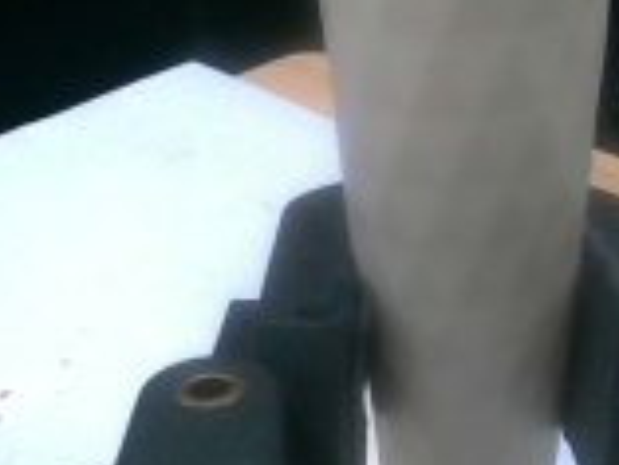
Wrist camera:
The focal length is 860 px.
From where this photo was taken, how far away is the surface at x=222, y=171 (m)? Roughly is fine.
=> about 0.44 m
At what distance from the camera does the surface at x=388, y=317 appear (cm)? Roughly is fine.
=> about 9 cm
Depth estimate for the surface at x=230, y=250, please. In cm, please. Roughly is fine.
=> about 38 cm
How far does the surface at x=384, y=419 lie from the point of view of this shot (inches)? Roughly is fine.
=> about 4 in
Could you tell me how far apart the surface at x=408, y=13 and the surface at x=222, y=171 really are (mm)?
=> about 377 mm
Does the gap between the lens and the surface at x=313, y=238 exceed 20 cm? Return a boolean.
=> false
